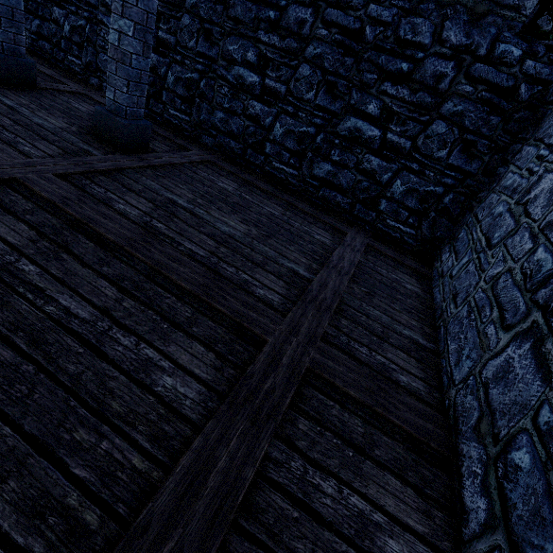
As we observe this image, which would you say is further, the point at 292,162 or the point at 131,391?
the point at 292,162

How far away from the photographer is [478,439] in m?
1.85

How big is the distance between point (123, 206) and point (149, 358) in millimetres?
1857

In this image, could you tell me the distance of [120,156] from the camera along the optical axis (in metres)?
3.82

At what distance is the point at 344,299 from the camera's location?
3.09 metres

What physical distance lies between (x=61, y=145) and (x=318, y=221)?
138 inches

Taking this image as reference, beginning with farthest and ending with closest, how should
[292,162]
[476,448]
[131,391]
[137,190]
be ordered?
[292,162] > [137,190] > [476,448] > [131,391]

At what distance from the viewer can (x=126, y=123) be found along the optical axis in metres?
3.93

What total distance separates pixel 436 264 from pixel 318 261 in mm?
2279

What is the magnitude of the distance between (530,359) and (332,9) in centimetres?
509

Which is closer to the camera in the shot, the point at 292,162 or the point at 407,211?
the point at 407,211

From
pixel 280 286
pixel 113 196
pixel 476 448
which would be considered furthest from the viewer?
pixel 113 196

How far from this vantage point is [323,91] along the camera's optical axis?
477 cm

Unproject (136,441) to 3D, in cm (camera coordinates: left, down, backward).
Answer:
(64, 75, -137)

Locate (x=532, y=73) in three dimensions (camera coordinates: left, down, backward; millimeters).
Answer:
(-3271, -2605, -3922)

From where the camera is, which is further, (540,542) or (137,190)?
(137,190)

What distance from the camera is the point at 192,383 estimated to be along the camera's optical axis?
5.59ft

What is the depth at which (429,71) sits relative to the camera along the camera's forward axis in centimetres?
421

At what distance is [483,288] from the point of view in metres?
2.84

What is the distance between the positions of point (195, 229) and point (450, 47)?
4.26 meters

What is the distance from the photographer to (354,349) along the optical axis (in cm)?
250

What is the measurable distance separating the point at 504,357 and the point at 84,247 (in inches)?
121

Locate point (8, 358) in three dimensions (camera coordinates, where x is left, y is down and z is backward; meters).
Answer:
(1.30, 0.40, -1.44)
